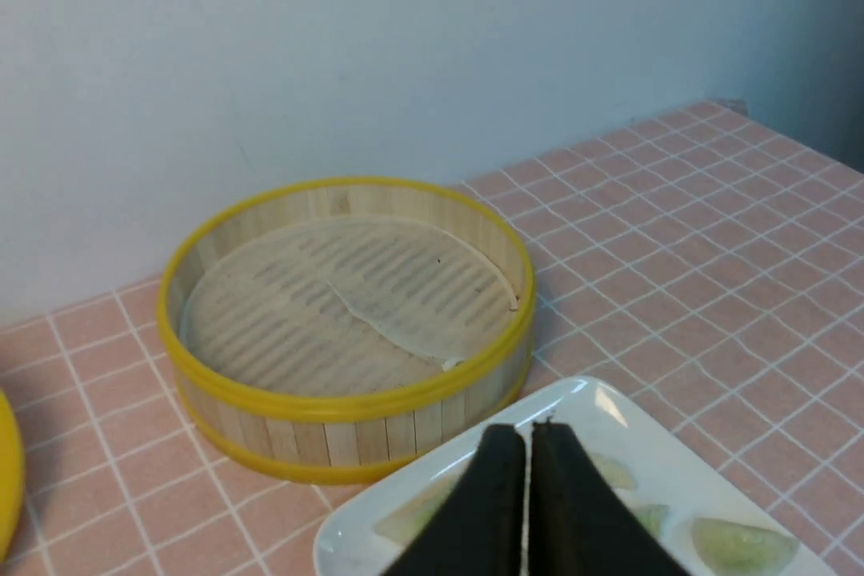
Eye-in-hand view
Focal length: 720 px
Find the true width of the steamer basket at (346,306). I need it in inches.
About 9.8 in across.
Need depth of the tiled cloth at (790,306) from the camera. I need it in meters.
I'd estimate 0.655 m.
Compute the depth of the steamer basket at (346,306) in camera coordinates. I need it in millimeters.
I'd estimate 545 mm.
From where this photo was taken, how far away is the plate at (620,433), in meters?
Its depth is about 0.492 m.
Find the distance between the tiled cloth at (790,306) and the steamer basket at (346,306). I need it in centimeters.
Just about 39.2 cm.
